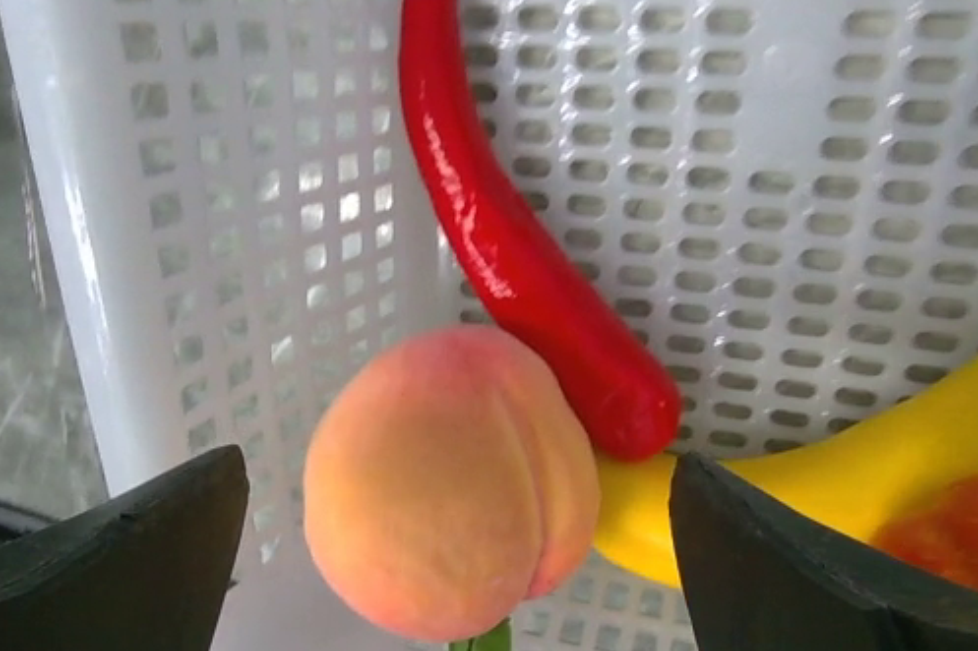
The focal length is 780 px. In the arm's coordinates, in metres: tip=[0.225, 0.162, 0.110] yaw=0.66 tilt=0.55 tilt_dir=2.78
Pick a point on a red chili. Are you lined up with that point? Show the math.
Red chili: at (536, 295)
Going straight down, the gripper lands at: (496, 404)
Gap right in the picture ≈ -0.001 m
Gap up in the picture ≈ 0.016 m
Picture right, in the arm's axes = (cos(yaw), sin(yaw)) = (cos(0.66), sin(0.66)) = (0.790, 0.613)
Picture up, in the arm's axes = (-sin(yaw), cos(yaw)) = (-0.613, 0.790)
Move = gap right × picture right + gap up × picture up = -0.001 × (0.790, 0.613) + 0.016 × (-0.613, 0.790) = (-0.011, 0.012) m
Target = tip + move = (0.225, 0.162) + (-0.011, 0.012) = (0.214, 0.174) m
Length of the move = √((-0.011)² + 0.012²) = 0.016 m
Lined up (within 0.02 m)? 0.016 < 0.02, so yes
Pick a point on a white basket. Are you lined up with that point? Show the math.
White basket: at (799, 124)
Going straight down, the gripper lands at: (496, 404)
Gap right in the picture ≈ 0.058 m
Gap up in the picture ≈ 0.057 m
Picture right, in the arm's axes = (cos(yaw), sin(yaw)) = (cos(0.66), sin(0.66)) = (0.790, 0.613)
Picture up, in the arm's axes = (-sin(yaw), cos(yaw)) = (-0.613, 0.790)
Move = gap right × picture right + gap up × picture up = 0.058 × (0.790, 0.613) + 0.057 × (-0.613, 0.790) = (0.011, 0.081) m
Target = tip + move = (0.225, 0.162) + (0.011, 0.081) = (0.236, 0.243) m
Length of the move = √(0.011² + 0.081²) = 0.082 m
Lined up (within 0.02 m)? 0.082 ≥ 0.02, so no
